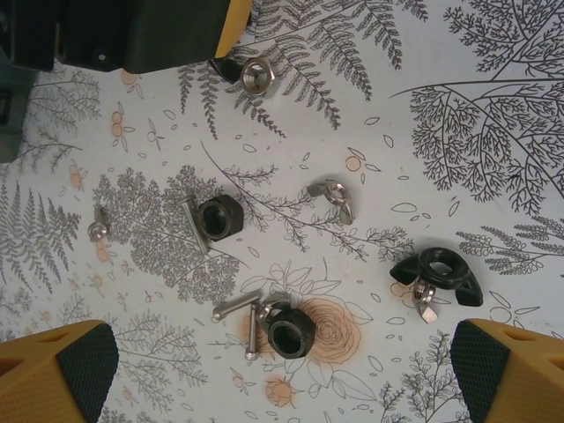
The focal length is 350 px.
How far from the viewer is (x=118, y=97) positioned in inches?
8.99

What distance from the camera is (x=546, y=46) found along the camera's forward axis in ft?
0.426

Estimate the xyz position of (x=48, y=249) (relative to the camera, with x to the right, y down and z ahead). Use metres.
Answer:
(-0.199, 0.033, 0.293)

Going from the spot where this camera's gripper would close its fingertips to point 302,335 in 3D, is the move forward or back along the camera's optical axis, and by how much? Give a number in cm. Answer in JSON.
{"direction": "forward", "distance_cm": 8.8}

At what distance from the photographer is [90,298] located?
0.279 meters

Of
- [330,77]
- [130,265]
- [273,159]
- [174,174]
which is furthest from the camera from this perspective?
[130,265]

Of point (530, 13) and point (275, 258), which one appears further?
point (275, 258)

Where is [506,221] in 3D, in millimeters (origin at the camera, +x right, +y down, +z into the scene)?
(94, 5, 145)

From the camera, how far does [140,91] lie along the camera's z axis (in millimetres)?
219

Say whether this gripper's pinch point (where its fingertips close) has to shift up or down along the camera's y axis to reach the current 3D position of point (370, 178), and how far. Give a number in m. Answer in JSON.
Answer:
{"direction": "up", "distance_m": 0.050}

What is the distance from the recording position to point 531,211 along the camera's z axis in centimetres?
14.1

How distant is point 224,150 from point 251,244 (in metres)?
0.057

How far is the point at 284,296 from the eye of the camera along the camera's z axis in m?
0.199

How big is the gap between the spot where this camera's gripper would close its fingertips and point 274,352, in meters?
0.127

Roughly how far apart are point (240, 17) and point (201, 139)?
76mm

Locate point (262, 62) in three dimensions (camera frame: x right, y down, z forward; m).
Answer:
(-0.010, -0.073, 0.171)

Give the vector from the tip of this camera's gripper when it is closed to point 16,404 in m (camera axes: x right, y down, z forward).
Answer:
(-0.048, 0.000, -0.032)

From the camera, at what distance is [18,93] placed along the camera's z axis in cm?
25.6

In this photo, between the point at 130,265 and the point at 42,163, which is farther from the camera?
the point at 42,163

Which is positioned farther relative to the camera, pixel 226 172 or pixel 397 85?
pixel 226 172

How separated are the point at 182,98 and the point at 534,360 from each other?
0.201 m

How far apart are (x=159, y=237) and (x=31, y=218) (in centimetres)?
14.8

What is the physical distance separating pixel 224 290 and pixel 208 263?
0.020 metres

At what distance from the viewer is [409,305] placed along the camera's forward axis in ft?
0.555

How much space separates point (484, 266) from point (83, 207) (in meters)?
0.267

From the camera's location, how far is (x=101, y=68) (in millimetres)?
124

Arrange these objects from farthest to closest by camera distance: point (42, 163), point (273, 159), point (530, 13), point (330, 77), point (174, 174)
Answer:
point (42, 163) > point (174, 174) > point (273, 159) > point (330, 77) > point (530, 13)
